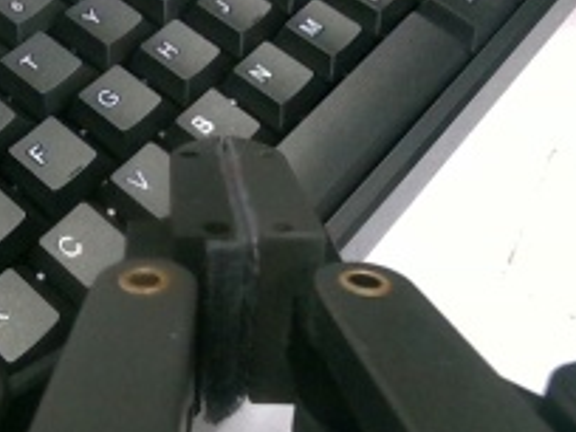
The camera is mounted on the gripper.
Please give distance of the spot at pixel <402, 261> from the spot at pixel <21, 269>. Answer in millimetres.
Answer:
82 millimetres
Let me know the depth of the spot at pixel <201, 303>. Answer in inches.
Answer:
3.2 inches
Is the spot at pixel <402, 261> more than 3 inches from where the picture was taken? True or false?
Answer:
true
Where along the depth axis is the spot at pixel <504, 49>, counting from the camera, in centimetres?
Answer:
16.0 centimetres
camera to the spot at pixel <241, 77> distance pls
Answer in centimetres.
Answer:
13.4 centimetres
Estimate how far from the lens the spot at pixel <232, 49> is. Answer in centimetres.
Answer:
14.1 centimetres
